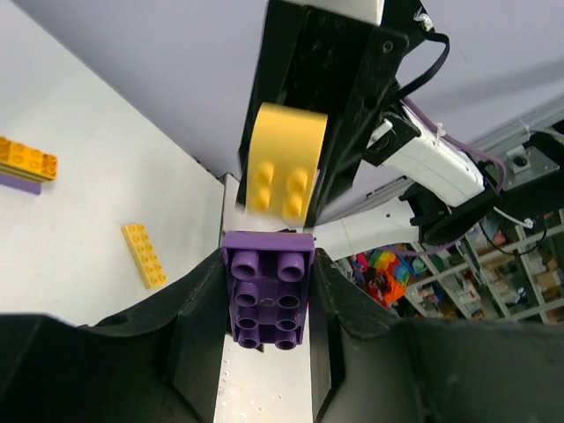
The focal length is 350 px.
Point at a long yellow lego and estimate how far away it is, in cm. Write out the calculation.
Position in the image: (24, 162)
Edge pixels: (21, 178), (31, 148)
Apparent size = √((31 - 21)² + (178 - 148)²) = 32 px
True size ≈ 3.5 cm
Depth = focal length · true size / apparent size = 350 · 3.5 / 32 = 38.3 cm
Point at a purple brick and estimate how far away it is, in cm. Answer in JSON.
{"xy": [14, 182], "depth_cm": 37.4}
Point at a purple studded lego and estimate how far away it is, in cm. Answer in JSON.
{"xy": [267, 263], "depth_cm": 12.1}
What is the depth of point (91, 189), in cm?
46.7
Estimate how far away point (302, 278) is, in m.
0.121
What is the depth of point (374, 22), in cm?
19.9
